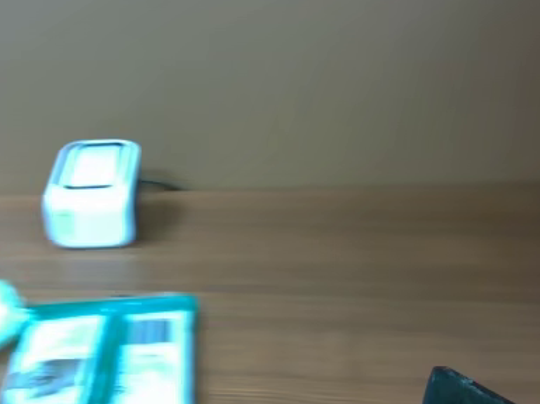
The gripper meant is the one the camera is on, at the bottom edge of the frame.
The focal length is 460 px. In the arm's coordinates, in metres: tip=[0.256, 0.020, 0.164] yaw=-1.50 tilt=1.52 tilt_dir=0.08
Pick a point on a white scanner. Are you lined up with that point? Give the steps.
White scanner: pixel (91, 183)
Going straight down, the gripper lands: below the picture
Gap right in the picture ≈ -0.136 m
Gap up in the picture ≈ 0.398 m
Picture right, in the arm's axes = (cos(yaw), sin(yaw)) = (cos(-1.50), sin(-1.50)) = (0.071, -0.997)
Picture up, in the arm's axes = (-sin(yaw), cos(yaw)) = (0.997, 0.071)
Move = gap right × picture right + gap up × picture up = -0.136 × (0.071, -0.997) + 0.398 × (0.997, 0.071) = (0.387, 0.164) m
Goal = tip + move = (0.256, 0.020) + (0.387, 0.164) = (0.643, 0.184) m
Distance to move = √(0.387² + 0.164²) = 0.420 m
Lined up (within 0.02 m)? 0.420 ≥ 0.02, so no
